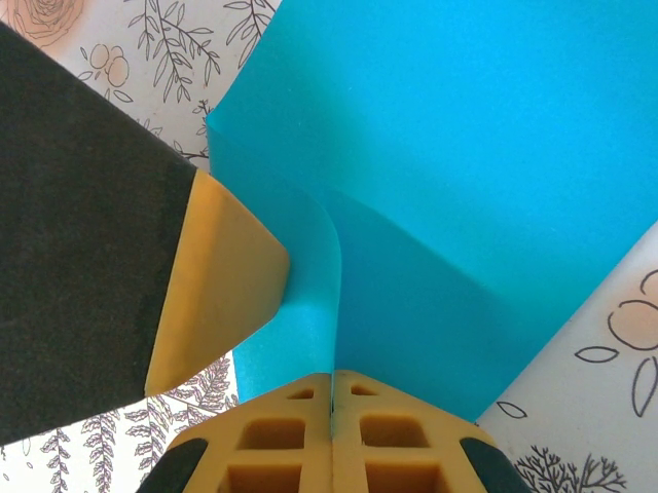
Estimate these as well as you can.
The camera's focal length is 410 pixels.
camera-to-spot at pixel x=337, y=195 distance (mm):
97
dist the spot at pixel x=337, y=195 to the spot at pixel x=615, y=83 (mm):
59
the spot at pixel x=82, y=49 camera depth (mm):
132
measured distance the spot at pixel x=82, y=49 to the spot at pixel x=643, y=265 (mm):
166
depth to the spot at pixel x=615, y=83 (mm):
77
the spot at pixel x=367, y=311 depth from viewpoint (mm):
93
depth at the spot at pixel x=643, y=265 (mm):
75
